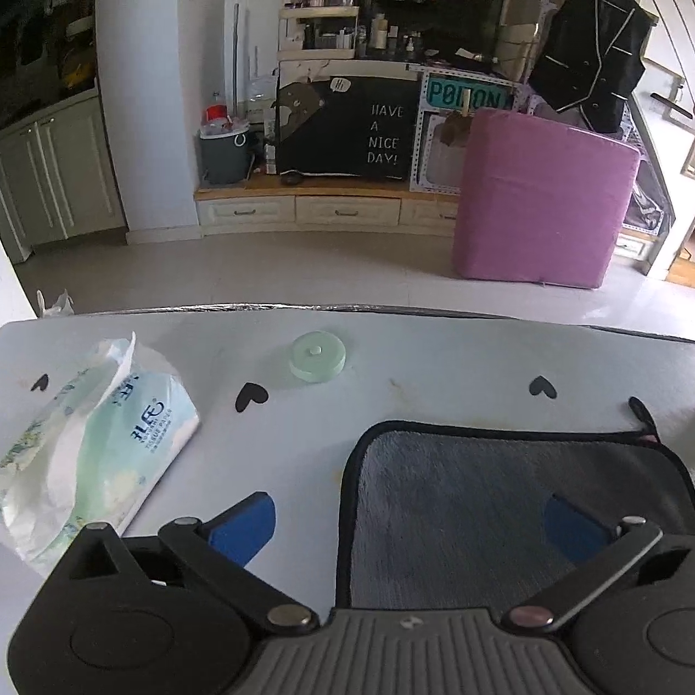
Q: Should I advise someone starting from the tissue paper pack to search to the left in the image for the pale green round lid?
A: No.
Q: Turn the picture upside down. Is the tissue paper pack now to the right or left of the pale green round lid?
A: Right.
